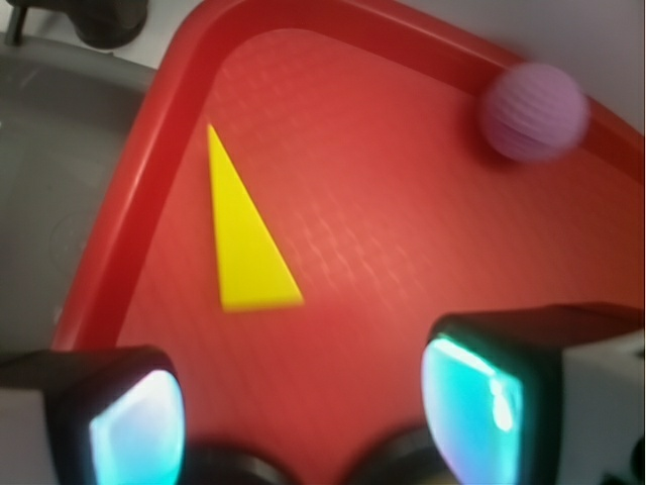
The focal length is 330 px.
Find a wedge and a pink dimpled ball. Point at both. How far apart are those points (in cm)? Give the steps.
Wedge: at (243, 244), depth ≈ 10.5 cm
Pink dimpled ball: at (534, 112), depth ≈ 12.2 cm
Gap across the image ≈ 11.9 cm
Depth gap = 12.2 - 10.5 = 1.7 cm
Straight-line distance = √(gap across the image² + depth gap²) = √(11.9² + 1.7²) = 12.0 cm
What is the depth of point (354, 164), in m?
0.14
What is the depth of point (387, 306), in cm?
13.8
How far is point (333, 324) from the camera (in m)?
0.14
